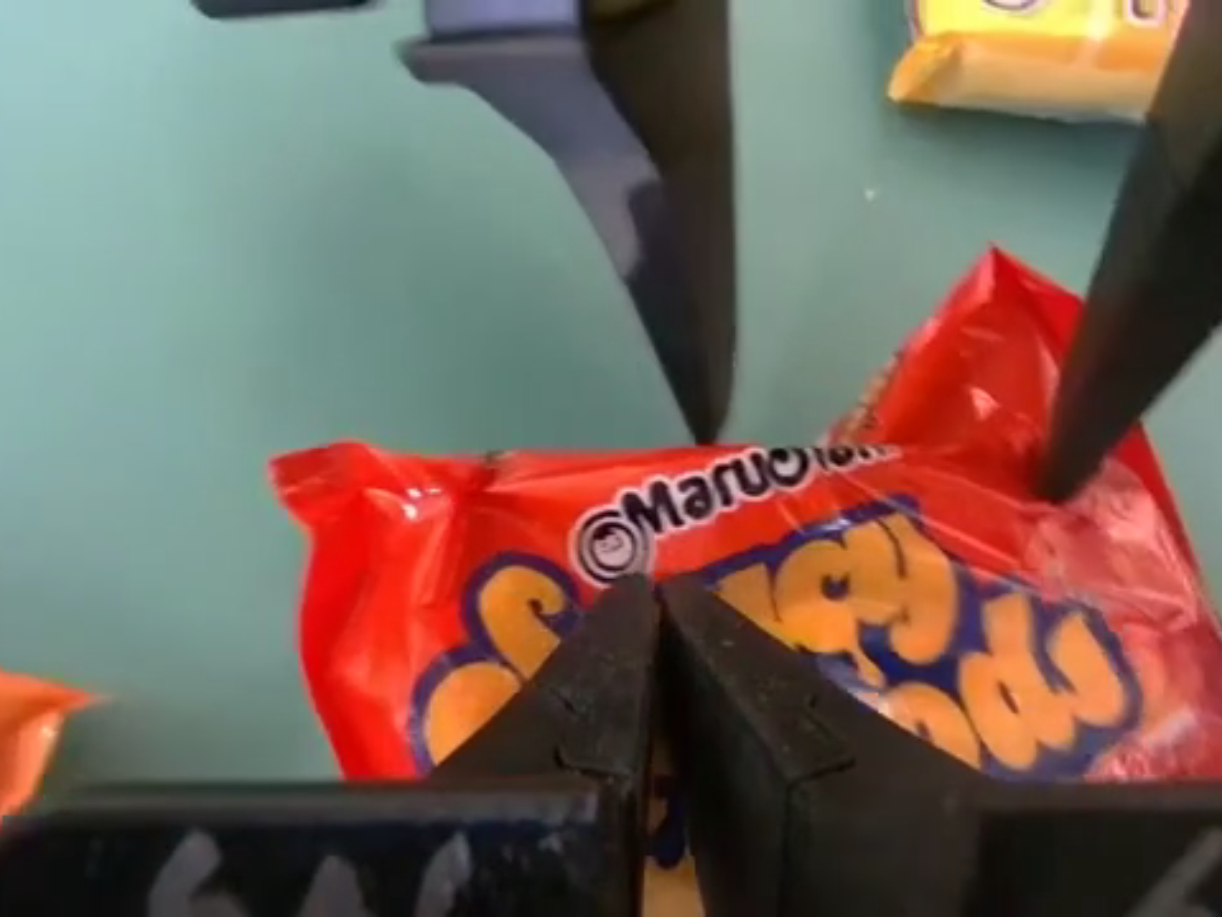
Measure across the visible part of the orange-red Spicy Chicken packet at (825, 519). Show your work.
Real span ~ 12.5 cm
Opposite edges: (312, 529), (1175, 513)
Span in pixels = sqrt((1175 - 312)**2 + (529 - 513)**2) = 863 px
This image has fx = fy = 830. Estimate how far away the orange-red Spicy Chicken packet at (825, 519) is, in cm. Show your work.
Distance = focal length * real span / span in pixels = 830 * 12.5 / 863 = 12.0 cm
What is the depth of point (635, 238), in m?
0.118
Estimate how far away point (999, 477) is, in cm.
12.0
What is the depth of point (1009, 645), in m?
0.110
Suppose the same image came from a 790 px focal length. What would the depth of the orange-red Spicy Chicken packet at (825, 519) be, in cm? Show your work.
Distance = focal length * real span / span in pixels = 790 * 12.5 / 863 = 11.4 cm
